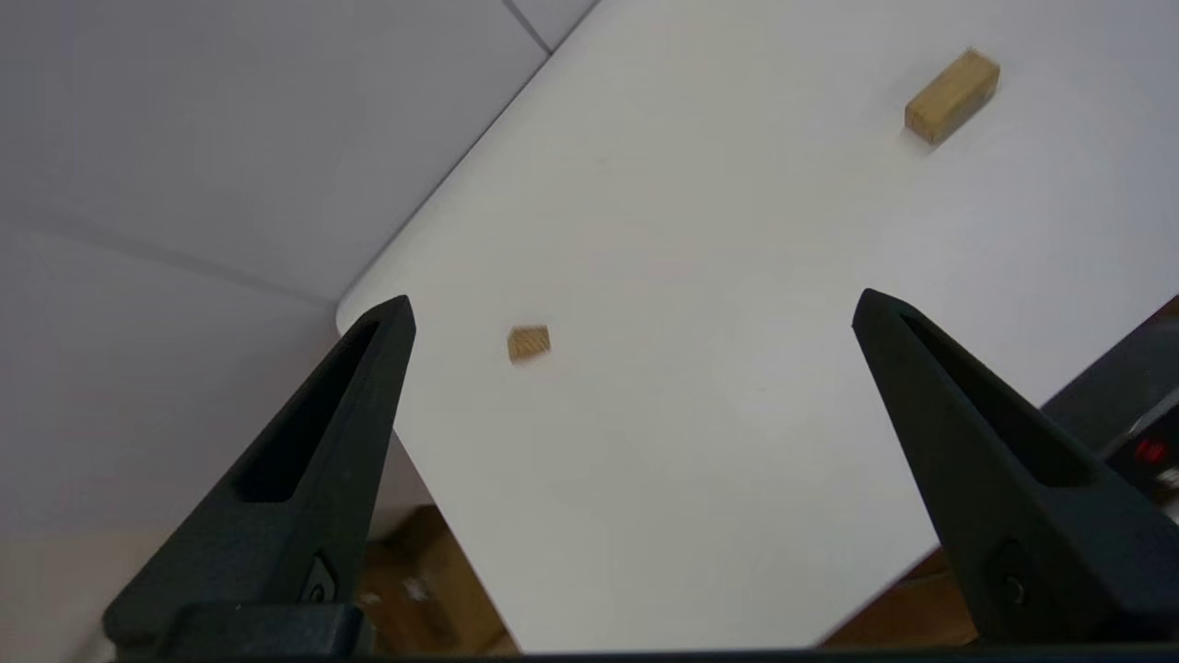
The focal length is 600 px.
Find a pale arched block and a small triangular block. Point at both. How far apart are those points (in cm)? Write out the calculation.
Pale arched block: pixel (951, 95), depth ≈ 44.4 cm
Small triangular block: pixel (530, 343), depth ≈ 59.9 cm
Difference across the image ≈ 38.4 cm
Depth difference = 59.9 − 44.4 = 15.5 cm
Straight-line distance = √(difference across the image² + depth difference²) = √(38.4² + 15.5²) = 41.4 cm
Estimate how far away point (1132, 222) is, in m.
0.408
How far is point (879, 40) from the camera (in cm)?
51.2
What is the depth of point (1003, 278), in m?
0.435
